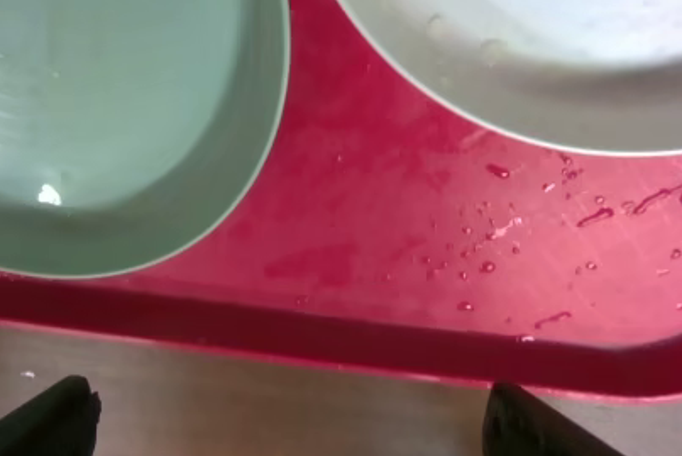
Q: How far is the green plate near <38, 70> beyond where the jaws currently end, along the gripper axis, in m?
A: Approximately 0.111 m
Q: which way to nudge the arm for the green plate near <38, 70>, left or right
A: Left
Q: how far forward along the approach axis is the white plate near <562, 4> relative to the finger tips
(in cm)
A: Approximately 8.5 cm
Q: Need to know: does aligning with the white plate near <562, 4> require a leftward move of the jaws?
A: Nope
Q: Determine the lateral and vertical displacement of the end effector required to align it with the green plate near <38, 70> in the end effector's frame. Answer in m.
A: Left: 0.083 m, up: 0.036 m
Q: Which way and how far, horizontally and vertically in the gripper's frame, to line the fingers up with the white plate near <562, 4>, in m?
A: Right: 0.074 m, up: 0.059 m
